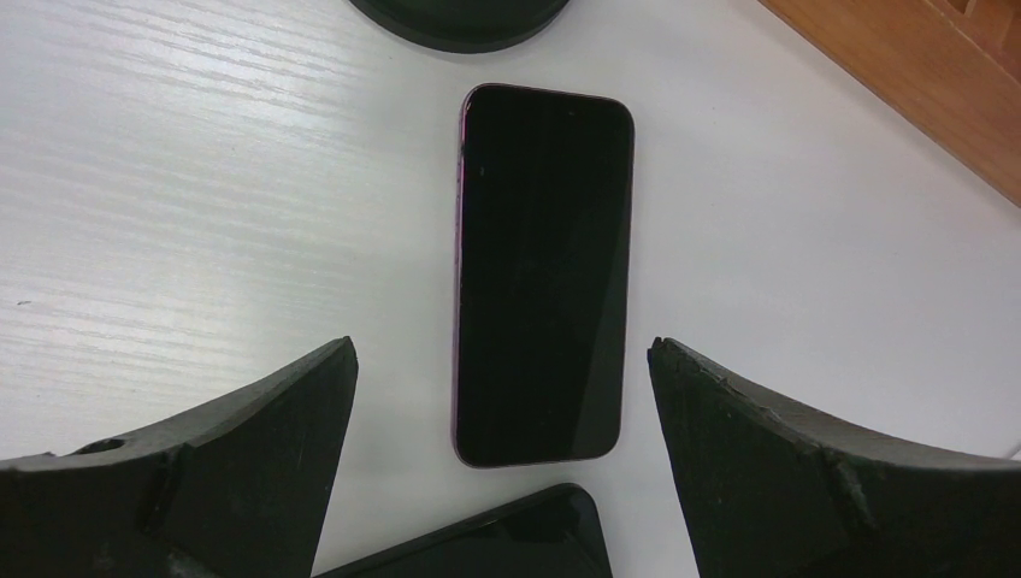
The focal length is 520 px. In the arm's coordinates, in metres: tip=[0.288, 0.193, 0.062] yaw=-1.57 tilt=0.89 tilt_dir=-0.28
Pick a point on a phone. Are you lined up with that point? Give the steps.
Phone: pixel (547, 141)
Spot straight below the gripper: (461, 330)
Offset right in the image ≈ 0.034 m
Offset up in the image ≈ 0.072 m
Image right, in the arm's axes = (cos(yaw), sin(yaw)) = (cos(-1.57), sin(-1.57)) = (0.001, -1.000)
Image up, in the arm's axes = (-sin(yaw), cos(yaw)) = (1.000, 0.001)
Move = offset right * image right + offset up * image up = 0.034 * (0.001, -1.000) + 0.072 * (1.000, 0.001) = (0.072, -0.034) m
Target = tip + move = (0.288, 0.193) + (0.072, -0.034) = (0.360, 0.159) m
Length of the move = sqrt(0.072^2 + (-0.034)^2) = 0.080 m
Lined up (within 0.02 m)? 0.080 >= 0.02, so no
